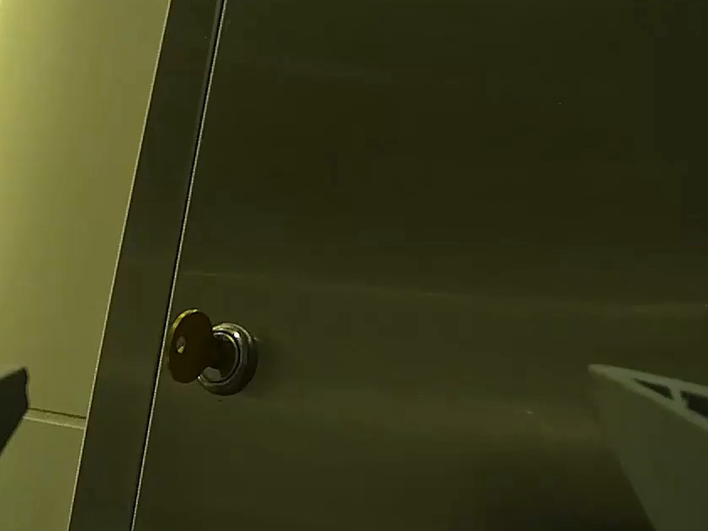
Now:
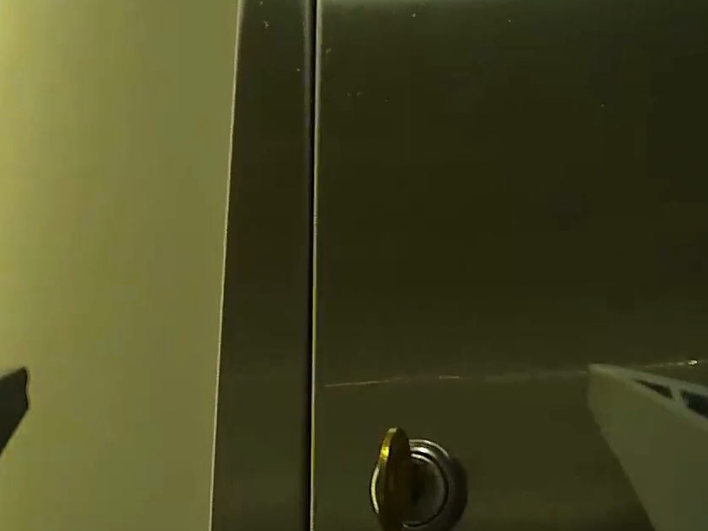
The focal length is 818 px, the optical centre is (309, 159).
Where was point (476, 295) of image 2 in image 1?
[292, 223]
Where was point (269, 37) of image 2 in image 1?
[193, 6]
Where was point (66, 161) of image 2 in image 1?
[45, 93]
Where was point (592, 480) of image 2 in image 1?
[339, 366]
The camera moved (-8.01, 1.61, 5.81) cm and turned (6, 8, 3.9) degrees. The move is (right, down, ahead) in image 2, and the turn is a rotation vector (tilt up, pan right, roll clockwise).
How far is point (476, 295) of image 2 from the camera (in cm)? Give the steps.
Same point in image 1: (292, 223)
Lens distortion: small
Without the rotation = (292, 223) rotated by (-6, -8, -3.9) degrees = (183, 317)
Disparity in x = 183 − 476 = -293 px
Pixels from centre = 183 − 309 = -126 px
Depth = (focal length × move right − pixels from centre × move ahead) / disparity = (818 × (-8.01) − (-126) × 5.81) / (-293) = (-6552.18 − (-732.06)) / (-293) = -5820.12 / (-293) = 19.9 cm
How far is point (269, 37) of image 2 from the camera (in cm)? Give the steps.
Same point in image 1: (193, 6)
Lens distortion: small
Without the rotation = (193, 6) rotated by (-6, -8, -3.9) degrees = (68, 102)
Disparity in x = 68 − 269 = -201 px
Pixels from centre = 68 − 309 = -241 px
Depth = (focal length × move right − pixels from centre × move ahead) / disparity = (818 × (-8.01) − (-241) × 5.81) / (-201) = (-6552.18 − (-1400.21)) / (-201) = -5151.97 / (-201) = 25.6 cm
